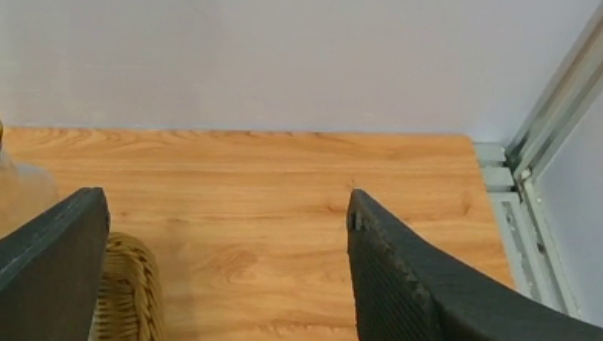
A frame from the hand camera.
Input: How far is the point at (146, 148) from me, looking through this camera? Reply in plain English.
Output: The point at (146, 148) is at a depth of 24.4 inches.
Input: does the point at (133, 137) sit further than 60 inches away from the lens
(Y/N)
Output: N
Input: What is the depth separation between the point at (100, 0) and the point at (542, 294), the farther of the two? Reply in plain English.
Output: The point at (542, 294) is farther from the camera than the point at (100, 0) by 5.4 inches.
